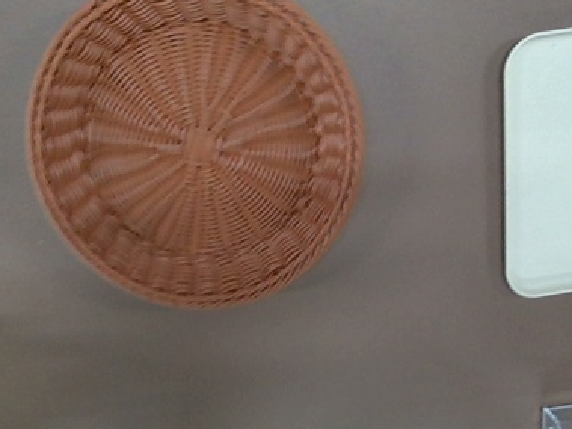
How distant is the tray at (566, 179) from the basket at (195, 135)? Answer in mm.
375mm

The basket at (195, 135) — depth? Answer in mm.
556mm

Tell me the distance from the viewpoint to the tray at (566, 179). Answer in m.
0.602m

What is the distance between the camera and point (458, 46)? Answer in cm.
56.7cm

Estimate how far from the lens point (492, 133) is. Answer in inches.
23.2in

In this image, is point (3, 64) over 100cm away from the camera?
no

